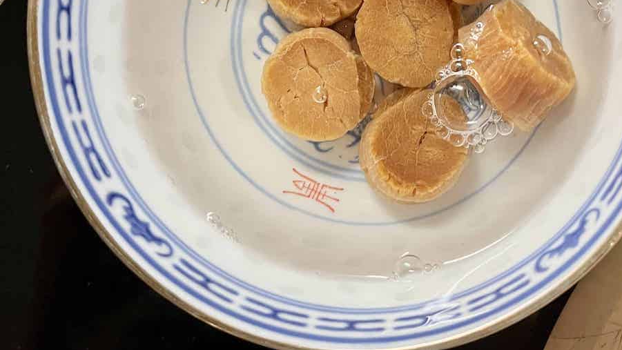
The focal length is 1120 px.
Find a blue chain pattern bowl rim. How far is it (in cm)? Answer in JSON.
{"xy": [563, 237], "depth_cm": 25.4}
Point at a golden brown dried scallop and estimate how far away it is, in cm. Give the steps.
Position in the image: (518, 63)
Opposite edges: (486, 9), (547, 113)
Size in the image = sqrt((547 - 486)^2 + (113 - 9)^2) = 121 px
Actual size: about 2.9 cm
Distance = focal length * actual size / size in the image = 1120 * 2.9 / 121 = 26.8 cm
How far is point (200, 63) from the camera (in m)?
0.285
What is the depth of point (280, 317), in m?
0.254
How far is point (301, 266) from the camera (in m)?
0.268
